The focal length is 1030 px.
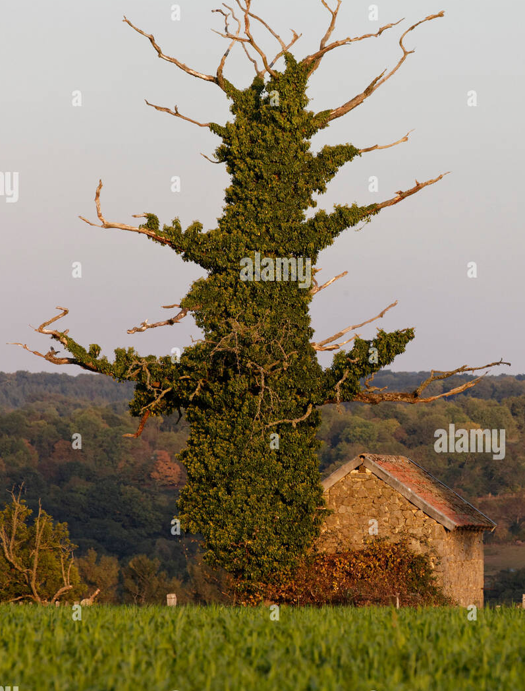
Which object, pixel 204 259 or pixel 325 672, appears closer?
pixel 325 672

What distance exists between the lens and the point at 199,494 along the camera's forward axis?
28443mm

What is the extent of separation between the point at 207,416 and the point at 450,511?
25.7 feet

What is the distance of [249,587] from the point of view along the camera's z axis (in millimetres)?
28109

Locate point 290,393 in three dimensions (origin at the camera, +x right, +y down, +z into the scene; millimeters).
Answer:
(776, 1353, 28890)

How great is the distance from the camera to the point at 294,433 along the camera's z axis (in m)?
28.6

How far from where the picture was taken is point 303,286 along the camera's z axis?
29364 mm

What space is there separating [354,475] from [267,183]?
9161mm

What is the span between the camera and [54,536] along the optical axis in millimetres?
58726

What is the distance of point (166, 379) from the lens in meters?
29.4

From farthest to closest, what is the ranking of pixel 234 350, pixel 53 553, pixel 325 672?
pixel 53 553 > pixel 234 350 > pixel 325 672

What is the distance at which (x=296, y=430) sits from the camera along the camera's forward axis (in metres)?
29.0

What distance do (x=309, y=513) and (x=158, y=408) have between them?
5394mm

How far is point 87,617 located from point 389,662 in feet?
19.7

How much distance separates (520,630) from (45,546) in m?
45.0

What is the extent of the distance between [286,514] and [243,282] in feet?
21.4

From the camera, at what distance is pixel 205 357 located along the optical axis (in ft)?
94.1

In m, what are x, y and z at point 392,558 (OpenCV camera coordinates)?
(3.73, 6.07, 29.67)

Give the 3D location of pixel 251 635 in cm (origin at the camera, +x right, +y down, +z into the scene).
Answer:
(-15, 381, 1369)

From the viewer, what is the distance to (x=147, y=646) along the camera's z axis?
12821mm

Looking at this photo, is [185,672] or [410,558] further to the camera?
[410,558]

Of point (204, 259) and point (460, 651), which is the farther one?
point (204, 259)

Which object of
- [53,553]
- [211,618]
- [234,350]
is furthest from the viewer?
[53,553]
